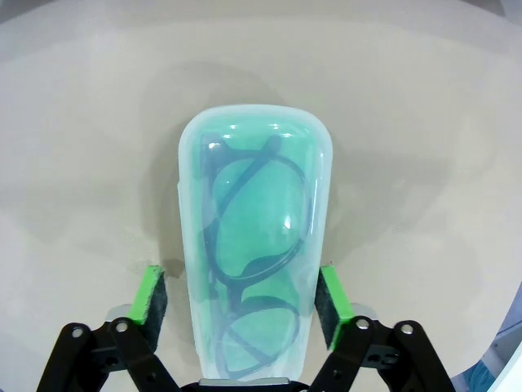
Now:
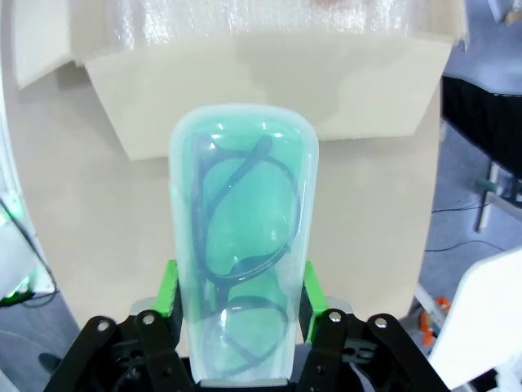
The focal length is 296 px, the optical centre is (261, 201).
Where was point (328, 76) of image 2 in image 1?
out of view
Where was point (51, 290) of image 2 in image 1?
out of view
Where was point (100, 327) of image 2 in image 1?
on the gripper
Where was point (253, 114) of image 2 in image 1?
moved
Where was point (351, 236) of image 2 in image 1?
[437, 219]
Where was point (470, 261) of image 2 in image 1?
hidden
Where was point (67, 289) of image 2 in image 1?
out of view
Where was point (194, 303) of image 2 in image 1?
moved
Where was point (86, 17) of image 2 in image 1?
out of view
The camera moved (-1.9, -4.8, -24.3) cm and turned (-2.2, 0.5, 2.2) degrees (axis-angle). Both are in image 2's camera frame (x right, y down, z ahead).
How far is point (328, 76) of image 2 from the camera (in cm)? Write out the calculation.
In image 1: out of view, so can't triangulate
Estimated depth ≈ 24.5 cm
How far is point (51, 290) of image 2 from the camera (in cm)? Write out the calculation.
In image 1: out of view, so can't triangulate
Estimated depth ≈ 54.5 cm
